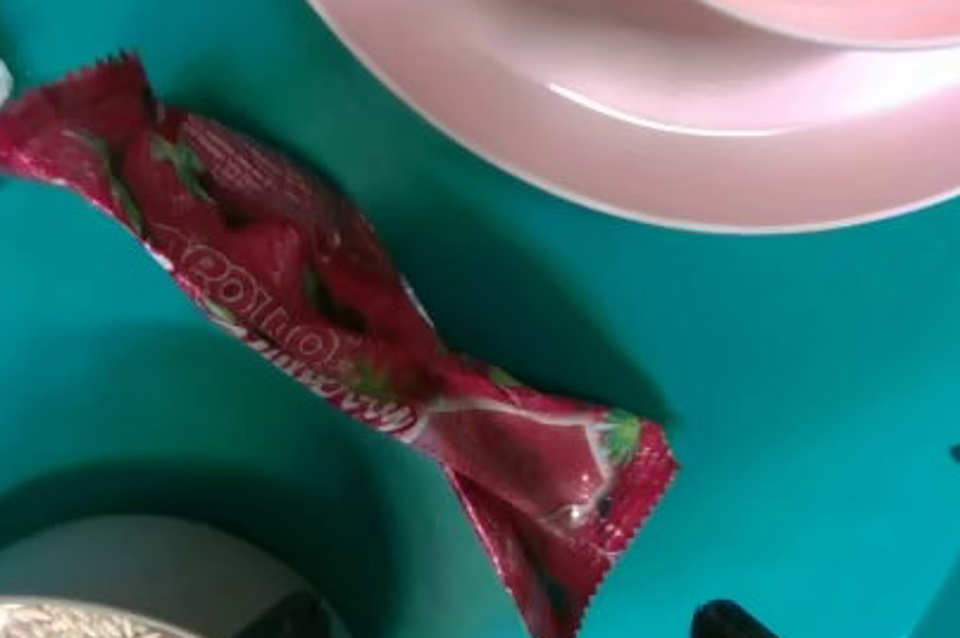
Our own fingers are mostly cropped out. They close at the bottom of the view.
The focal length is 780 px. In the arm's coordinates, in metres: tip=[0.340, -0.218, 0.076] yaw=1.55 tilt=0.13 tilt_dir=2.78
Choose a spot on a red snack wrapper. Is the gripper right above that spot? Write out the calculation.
Red snack wrapper: pixel (556, 463)
Going straight down, the gripper lands at: (498, 460)
Error right in the picture ≈ 0.011 m
Error up in the picture ≈ -0.006 m
Picture right, in the arm's axes = (cos(yaw), sin(yaw)) = (cos(1.55), sin(1.55)) = (0.021, 1.000)
Picture up, in the arm's axes = (-sin(yaw), cos(yaw)) = (-1.000, 0.021)
Move = error right × picture right + error up × picture up = 0.011 × (0.021, 1.000) + (-0.006) × (-1.000, 0.021) = (0.006, 0.011) m
Goal = tip + move = (0.340, -0.218) + (0.006, 0.011) = (0.346, -0.207) m
Length of the move = √(0.006² + 0.011²) = 0.013 m
Lined up (within 0.02 m)? 0.013 < 0.02, so yes
